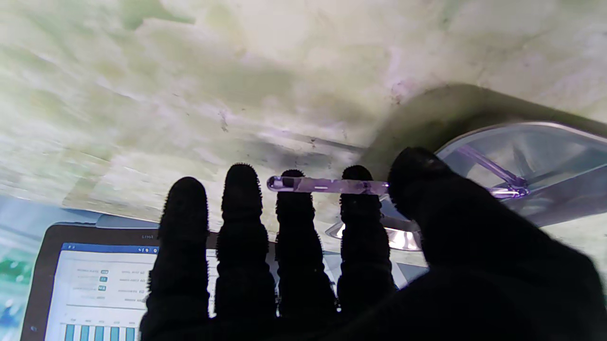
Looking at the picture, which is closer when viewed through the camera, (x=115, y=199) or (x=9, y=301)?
(x=115, y=199)

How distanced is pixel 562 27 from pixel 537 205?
12.8 cm

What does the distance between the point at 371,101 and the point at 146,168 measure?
19.9 cm

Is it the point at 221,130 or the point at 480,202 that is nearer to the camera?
the point at 480,202

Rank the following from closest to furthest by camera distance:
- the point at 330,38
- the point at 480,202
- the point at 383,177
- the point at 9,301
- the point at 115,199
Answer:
1. the point at 480,202
2. the point at 330,38
3. the point at 383,177
4. the point at 115,199
5. the point at 9,301

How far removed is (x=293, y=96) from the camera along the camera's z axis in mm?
121

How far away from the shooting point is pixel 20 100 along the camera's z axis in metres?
0.15

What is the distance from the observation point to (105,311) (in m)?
0.42

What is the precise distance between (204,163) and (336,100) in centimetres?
12.3

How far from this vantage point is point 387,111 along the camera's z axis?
0.12 meters

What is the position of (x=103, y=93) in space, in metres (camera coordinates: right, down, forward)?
(-0.106, -0.042, 0.137)

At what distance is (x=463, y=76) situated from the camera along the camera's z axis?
0.10 m

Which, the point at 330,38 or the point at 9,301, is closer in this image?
the point at 330,38

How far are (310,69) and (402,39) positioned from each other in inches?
1.40

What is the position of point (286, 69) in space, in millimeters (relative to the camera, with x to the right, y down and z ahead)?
(-7, -42, 107)

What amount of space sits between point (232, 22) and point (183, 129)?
8.6 centimetres

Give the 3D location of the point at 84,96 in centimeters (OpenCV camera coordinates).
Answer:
(-12.0, -4.1, 14.2)

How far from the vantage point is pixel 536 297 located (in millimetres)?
46

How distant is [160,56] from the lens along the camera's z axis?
0.11m

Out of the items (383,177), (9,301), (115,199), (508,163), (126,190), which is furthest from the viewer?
(9,301)

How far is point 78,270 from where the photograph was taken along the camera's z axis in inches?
17.51

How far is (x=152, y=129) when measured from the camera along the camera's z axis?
16.3 cm

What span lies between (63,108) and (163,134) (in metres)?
0.06
